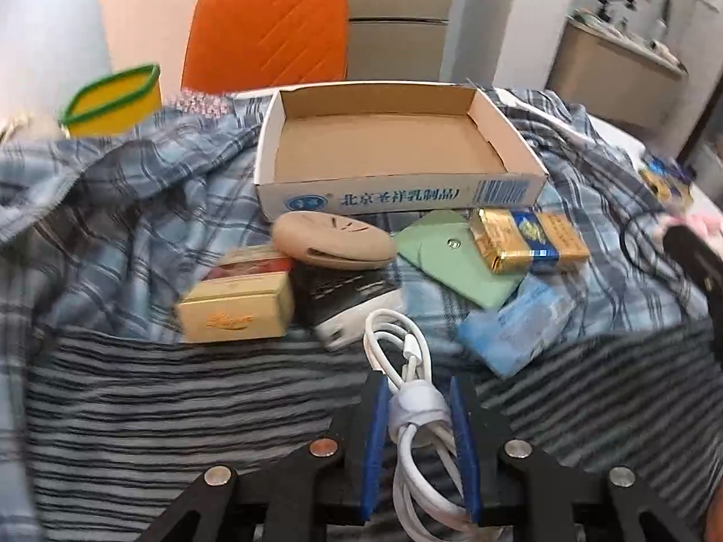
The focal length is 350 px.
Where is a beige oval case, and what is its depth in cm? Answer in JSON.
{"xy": [322, 240], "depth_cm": 18.6}
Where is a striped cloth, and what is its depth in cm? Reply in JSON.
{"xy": [126, 422], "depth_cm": 12.2}
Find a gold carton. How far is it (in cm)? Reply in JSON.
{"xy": [515, 240], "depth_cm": 24.5}
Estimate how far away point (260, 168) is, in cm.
24.3
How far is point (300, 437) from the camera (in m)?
0.134
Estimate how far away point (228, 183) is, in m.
0.289
